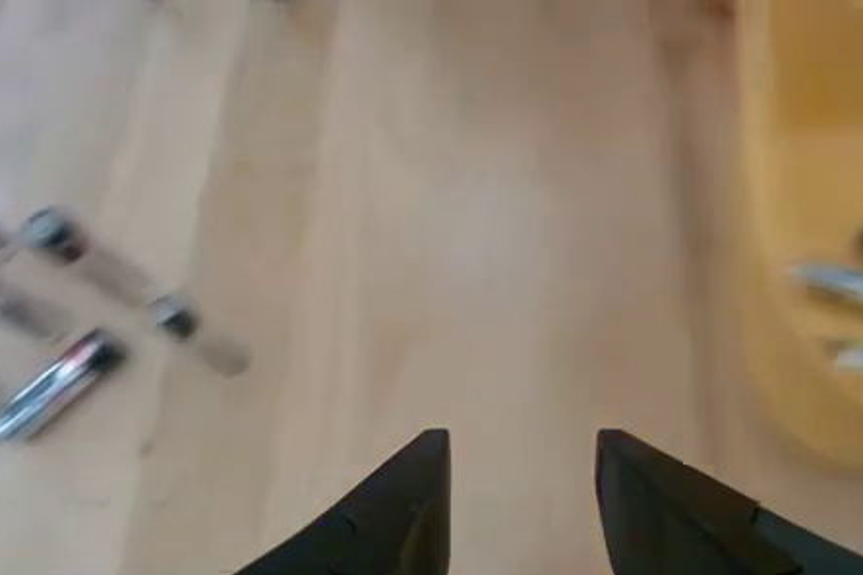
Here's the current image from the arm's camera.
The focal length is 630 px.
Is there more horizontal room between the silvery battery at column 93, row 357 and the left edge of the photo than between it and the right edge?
no
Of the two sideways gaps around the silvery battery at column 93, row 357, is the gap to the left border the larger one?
no
